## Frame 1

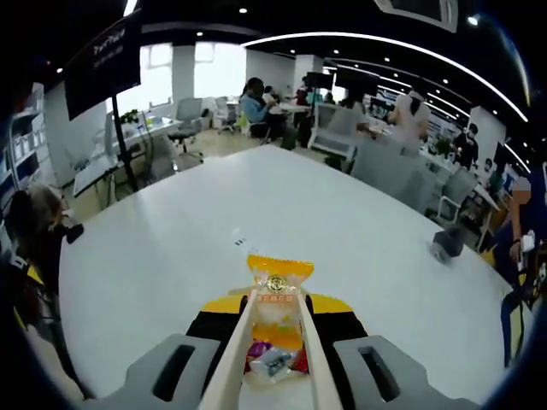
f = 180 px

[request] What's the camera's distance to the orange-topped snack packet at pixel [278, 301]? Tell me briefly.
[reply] Maybe 114 mm.
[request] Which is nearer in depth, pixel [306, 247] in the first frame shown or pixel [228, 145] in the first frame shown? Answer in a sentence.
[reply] Pixel [306, 247] in the first frame shown is closer to the camera.
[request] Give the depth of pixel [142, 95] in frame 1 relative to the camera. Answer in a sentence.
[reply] I'd estimate 2657 mm.
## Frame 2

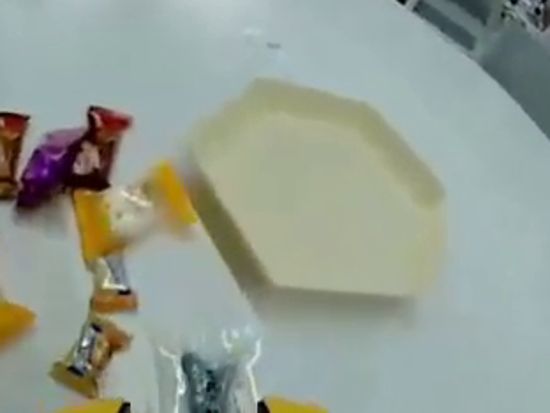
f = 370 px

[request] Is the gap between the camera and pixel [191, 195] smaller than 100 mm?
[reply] No.
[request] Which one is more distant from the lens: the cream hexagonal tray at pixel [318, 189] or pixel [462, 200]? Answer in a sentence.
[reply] Pixel [462, 200] sits farther back.
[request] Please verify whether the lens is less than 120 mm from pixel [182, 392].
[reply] No.
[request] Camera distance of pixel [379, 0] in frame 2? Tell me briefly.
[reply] 781 mm.
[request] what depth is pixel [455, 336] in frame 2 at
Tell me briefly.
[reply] Roughly 259 mm from the viewpoint.
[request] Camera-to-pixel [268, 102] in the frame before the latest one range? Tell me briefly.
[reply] 2145 mm or so.
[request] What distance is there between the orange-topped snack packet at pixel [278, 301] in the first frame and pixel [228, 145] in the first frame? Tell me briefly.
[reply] Looks like 3464 mm.
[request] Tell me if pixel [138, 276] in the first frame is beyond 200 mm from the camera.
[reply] Yes.
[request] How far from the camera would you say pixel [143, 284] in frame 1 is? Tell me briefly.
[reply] Maybe 299 mm.
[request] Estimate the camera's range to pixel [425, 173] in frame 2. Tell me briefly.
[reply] Maybe 315 mm.
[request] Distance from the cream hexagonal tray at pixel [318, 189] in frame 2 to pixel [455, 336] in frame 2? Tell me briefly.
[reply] ~161 mm
